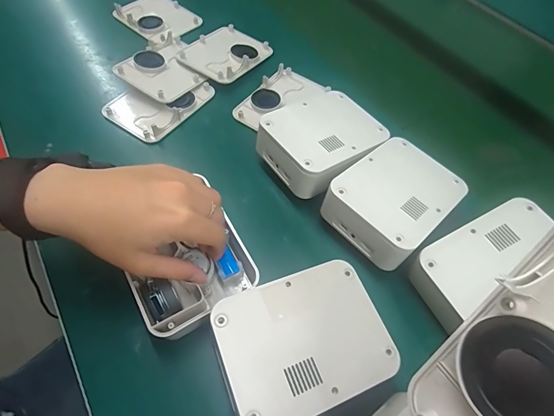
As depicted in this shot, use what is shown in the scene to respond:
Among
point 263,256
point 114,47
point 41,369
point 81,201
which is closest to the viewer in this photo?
point 81,201

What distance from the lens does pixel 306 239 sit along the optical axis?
0.363 m

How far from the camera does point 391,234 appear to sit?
0.996 feet

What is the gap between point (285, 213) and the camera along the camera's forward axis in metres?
0.379

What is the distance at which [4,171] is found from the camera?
0.230m

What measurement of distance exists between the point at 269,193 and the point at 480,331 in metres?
0.279

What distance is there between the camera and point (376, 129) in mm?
386

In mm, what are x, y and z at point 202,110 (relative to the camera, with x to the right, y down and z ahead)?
(-100, -132, 461)

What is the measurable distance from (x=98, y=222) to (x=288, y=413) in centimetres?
18.1

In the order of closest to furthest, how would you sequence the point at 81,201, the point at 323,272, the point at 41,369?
the point at 81,201, the point at 323,272, the point at 41,369

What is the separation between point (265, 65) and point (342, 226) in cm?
30.7

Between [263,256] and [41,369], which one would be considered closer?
[263,256]

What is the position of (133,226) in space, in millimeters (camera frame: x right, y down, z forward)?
(-99, 13, 236)

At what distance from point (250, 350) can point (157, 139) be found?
0.290 metres

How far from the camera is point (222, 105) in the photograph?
0.466 m

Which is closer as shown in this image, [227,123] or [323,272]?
[323,272]

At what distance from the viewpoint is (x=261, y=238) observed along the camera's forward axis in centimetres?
36.8

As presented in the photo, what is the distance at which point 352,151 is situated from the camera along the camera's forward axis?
1.179 feet

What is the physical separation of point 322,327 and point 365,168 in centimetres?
16.7

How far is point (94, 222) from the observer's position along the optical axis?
23.3 centimetres

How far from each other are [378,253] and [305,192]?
0.098 meters

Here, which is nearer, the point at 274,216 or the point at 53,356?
the point at 274,216

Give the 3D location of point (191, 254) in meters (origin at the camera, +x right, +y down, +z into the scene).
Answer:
(-0.074, 0.040, 0.299)
